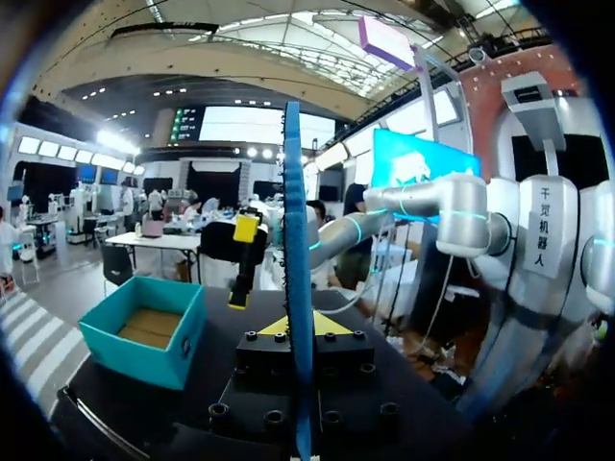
Input: Is it more than 0.4 meters from the camera to the point at (378,342)?
Output: yes
Input: Compute the depth of the point at (180,152) in camera coordinates. Use m. Digits only.
Output: 5.58
Input: Distance from camera to the point at (334,294): does it exceed 0.8 meters?
Output: yes
Input: If you stretched a string from the point at (452,166) straight to the point at (180,152), how long would it be (m)? Digits only.
Output: 7.34
Input: Judging by depth only, is the point at (452,166) nearer to the viewer than the point at (173,116)?
Output: yes
Input: In terms of distance from the camera, does the point at (428,153) exceed the point at (330,293)?
Output: yes
